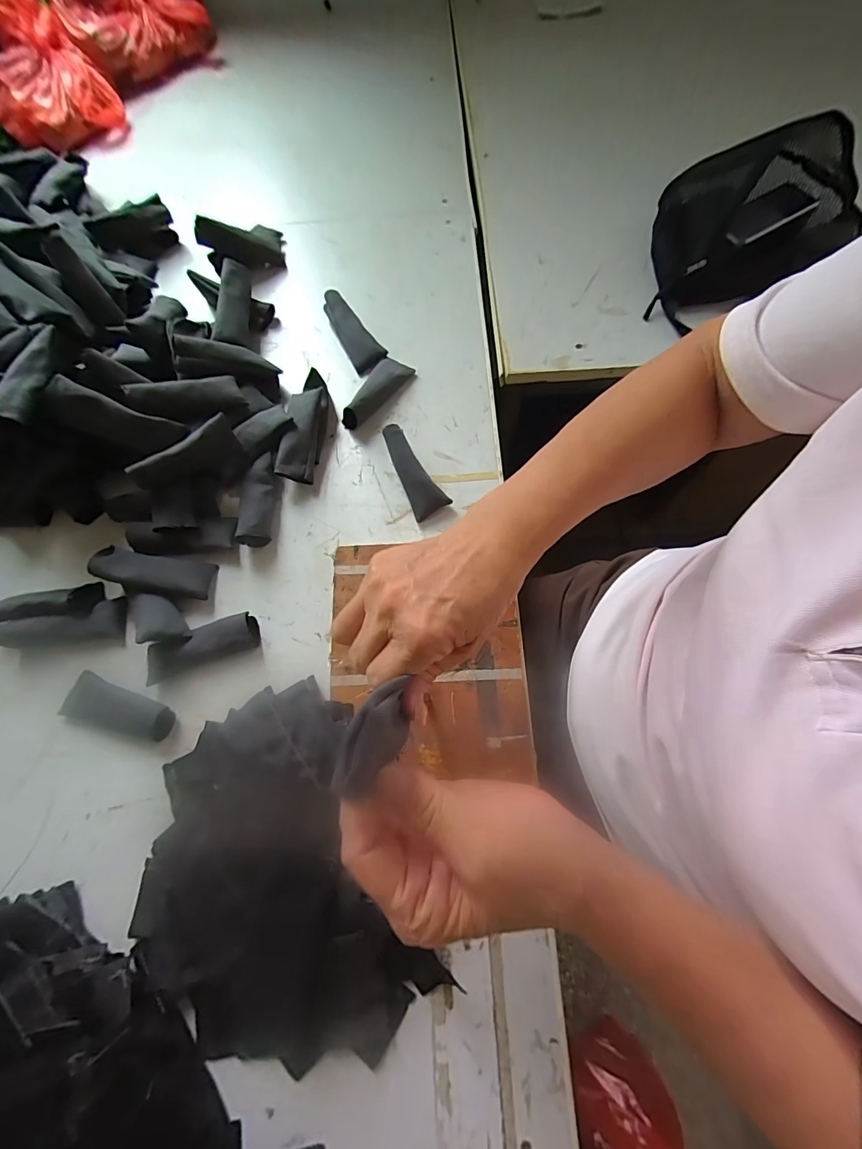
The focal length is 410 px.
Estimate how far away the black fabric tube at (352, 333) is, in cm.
50.3
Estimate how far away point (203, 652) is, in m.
0.383
